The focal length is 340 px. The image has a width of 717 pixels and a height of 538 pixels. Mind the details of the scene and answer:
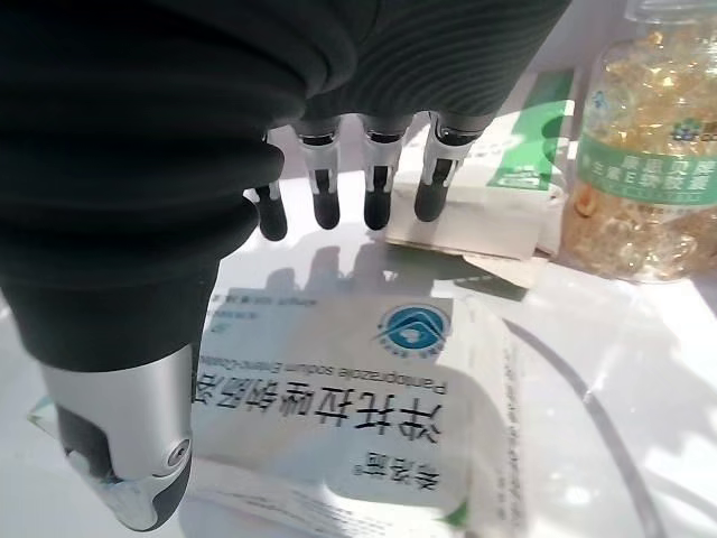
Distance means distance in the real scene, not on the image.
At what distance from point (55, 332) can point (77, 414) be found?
1.6 cm

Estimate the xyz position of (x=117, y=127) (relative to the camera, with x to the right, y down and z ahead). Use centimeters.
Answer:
(-2.4, -1.4, 3.4)

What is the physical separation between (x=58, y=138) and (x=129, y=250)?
1.3cm

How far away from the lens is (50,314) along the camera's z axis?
0.138 feet

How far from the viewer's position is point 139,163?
1.41 inches

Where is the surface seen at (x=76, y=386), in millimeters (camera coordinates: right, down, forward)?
(-38, 16, 48)

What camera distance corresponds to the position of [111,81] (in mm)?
32

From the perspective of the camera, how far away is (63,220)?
37mm

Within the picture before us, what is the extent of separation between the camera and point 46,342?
1.73 inches

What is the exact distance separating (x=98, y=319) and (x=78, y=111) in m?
0.025

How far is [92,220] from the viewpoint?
0.037m

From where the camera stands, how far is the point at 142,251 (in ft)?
0.132

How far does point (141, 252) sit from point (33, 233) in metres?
0.010

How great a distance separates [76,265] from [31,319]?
0.041 feet

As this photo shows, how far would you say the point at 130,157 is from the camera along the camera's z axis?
0.036 m

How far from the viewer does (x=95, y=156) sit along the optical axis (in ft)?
0.113

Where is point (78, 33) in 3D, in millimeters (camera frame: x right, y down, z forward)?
(-24, -21, 30)
